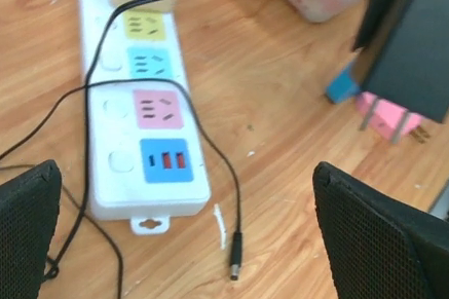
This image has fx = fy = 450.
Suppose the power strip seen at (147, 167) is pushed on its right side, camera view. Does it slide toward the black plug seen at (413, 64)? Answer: no
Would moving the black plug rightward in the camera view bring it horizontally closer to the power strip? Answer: no
